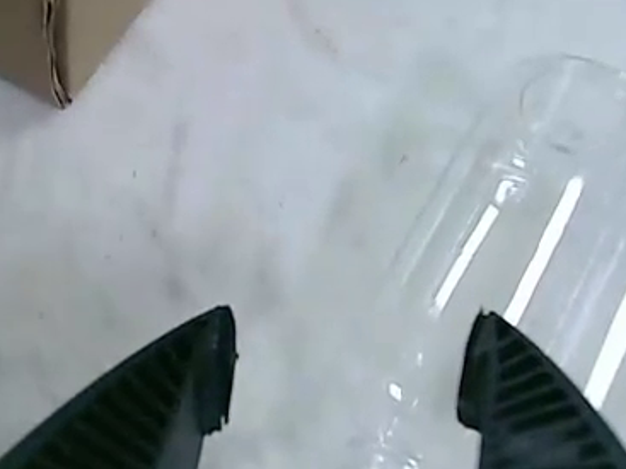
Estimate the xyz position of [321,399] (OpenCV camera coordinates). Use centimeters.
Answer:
(0.2, 4.0, 18.6)

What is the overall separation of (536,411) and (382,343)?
0.09m

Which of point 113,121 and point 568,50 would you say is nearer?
point 113,121

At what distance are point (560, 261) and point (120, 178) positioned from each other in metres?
0.12

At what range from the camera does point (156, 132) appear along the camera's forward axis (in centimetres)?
19.8

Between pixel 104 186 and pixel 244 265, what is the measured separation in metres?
0.04

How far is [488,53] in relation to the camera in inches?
9.56

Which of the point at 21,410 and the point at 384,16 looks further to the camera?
the point at 384,16

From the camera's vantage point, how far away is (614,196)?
0.776ft

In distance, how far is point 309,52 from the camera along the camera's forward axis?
0.22m

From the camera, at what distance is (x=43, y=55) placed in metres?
0.17

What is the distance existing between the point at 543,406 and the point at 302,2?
15.6 cm

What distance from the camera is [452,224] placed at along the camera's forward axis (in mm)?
216

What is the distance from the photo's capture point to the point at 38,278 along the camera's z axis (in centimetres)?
17.6

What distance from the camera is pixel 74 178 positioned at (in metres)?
0.19

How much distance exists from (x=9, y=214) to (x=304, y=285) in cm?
7.4

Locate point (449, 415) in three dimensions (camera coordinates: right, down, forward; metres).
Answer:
(0.034, 0.045, 0.194)

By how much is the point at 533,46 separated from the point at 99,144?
142 millimetres

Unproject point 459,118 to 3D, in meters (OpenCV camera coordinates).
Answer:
(0.043, -0.034, 0.230)

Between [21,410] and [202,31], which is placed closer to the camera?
[21,410]

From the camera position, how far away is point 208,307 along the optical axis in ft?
0.61
